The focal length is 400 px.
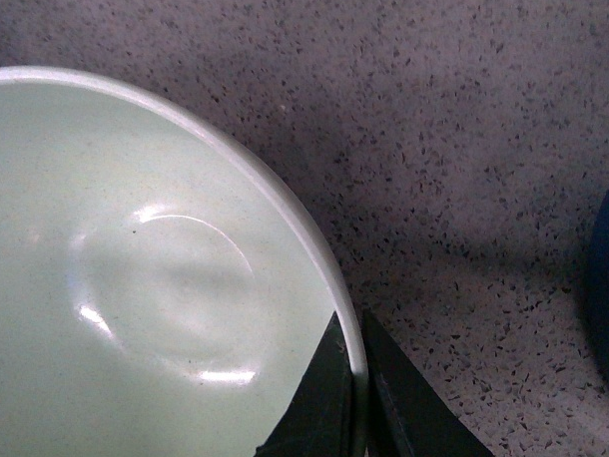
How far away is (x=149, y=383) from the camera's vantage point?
0.143m

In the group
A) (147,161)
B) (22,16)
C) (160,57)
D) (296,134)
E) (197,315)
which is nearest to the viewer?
(147,161)

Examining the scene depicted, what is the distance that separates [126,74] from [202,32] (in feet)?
0.137

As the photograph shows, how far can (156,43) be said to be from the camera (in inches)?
7.50

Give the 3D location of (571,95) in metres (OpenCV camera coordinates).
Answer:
(0.101, -0.050, 0.148)

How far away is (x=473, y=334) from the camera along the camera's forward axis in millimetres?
143

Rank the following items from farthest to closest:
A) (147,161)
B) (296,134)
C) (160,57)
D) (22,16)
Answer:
(22,16) → (160,57) → (296,134) → (147,161)

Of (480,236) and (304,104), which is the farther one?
(304,104)

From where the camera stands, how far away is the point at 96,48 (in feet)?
0.646

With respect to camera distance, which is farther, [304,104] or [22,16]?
[22,16]

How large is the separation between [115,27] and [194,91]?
2.30 inches

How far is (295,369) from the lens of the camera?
12.4 cm

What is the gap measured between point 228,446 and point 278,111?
0.428 feet

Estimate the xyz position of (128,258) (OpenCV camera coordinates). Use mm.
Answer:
(-63, 11, 142)

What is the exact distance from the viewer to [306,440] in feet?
0.199

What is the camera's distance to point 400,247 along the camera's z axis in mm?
153

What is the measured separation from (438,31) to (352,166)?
0.067m

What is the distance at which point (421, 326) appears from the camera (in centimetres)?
14.7

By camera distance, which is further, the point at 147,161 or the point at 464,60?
the point at 464,60

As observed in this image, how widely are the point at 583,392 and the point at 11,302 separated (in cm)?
19.9

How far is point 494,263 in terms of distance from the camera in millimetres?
145

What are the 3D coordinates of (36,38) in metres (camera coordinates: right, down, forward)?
(-0.138, -0.098, 0.205)

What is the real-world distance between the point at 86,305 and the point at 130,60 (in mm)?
119
